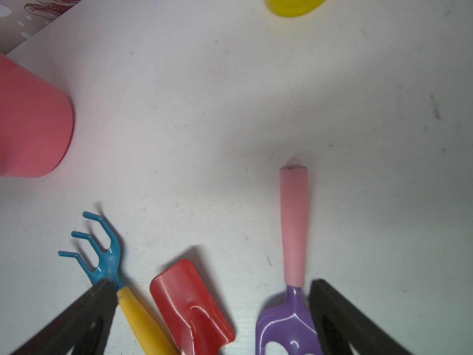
Using pixel coordinates with the origin at the top-left corner, does the pink handle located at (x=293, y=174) have a larger x value than the red shovel?
A. yes
B. no
A. yes
If x-coordinates increased from the right edge toward the left edge, would the red shovel have a lower x-coordinate than the pink handle?
A. no
B. yes
A. no
